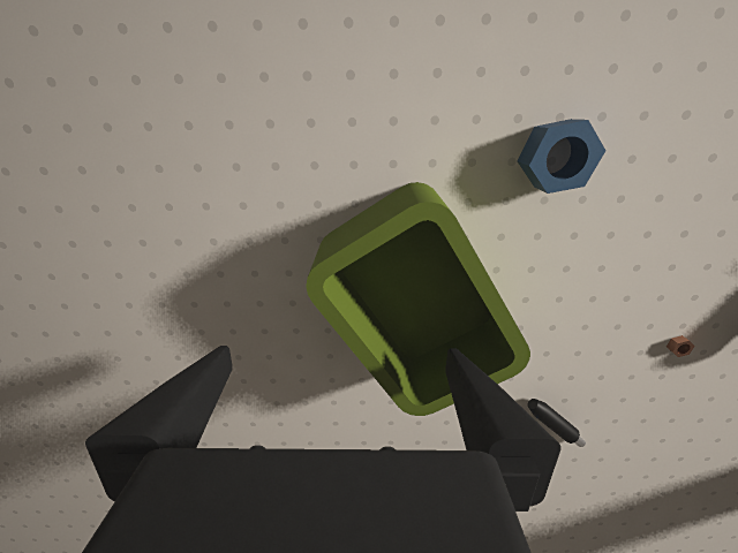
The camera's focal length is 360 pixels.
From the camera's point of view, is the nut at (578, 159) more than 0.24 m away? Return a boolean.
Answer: false
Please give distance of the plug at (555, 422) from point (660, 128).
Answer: about 0.158 m
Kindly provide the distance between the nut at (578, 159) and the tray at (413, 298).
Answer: about 0.094 m
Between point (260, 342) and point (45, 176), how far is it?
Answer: about 0.123 m
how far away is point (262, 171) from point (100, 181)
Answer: about 0.073 m
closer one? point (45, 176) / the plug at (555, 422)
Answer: point (45, 176)
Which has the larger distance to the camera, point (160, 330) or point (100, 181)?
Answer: point (160, 330)
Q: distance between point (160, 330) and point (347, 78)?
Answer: about 0.159 m
